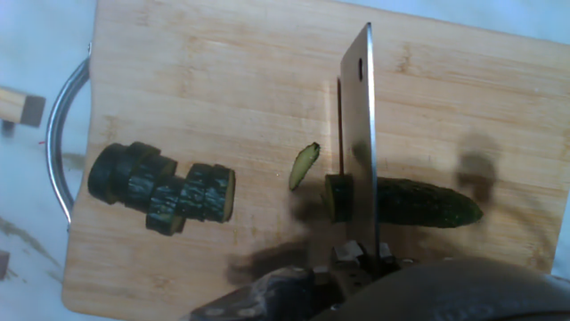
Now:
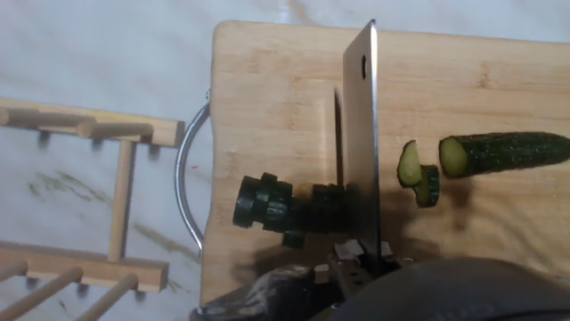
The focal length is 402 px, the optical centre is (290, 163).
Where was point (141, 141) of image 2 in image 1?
out of view
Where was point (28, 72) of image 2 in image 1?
out of view
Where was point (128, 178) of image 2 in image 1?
out of view
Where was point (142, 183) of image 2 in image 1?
out of view
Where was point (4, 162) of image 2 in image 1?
out of view
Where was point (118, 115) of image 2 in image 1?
out of view
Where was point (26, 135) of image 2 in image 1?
out of view
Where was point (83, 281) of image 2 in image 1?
out of view
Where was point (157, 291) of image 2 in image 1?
out of view
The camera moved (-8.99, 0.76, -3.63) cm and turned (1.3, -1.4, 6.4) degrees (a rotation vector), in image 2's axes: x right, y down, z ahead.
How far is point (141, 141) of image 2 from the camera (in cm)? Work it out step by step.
Same point in image 1: out of view, so can't triangulate
Depth by eye ≈ 30.5 cm
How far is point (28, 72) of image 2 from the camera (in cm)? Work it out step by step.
Same point in image 1: out of view, so can't triangulate
Depth by eye ≈ 31.9 cm
